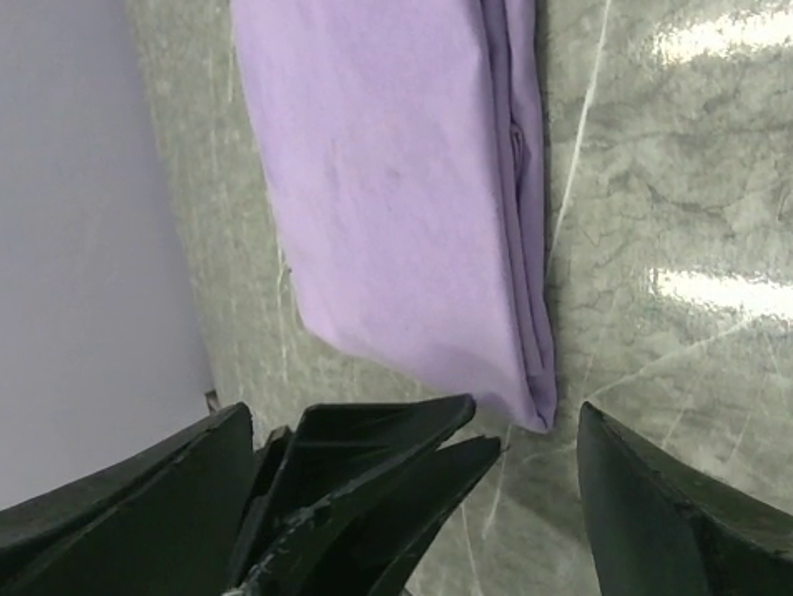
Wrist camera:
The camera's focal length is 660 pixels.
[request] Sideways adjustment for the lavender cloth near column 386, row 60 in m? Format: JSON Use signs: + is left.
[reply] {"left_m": 0.017}
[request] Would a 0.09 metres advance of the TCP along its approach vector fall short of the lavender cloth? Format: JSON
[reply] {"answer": true}
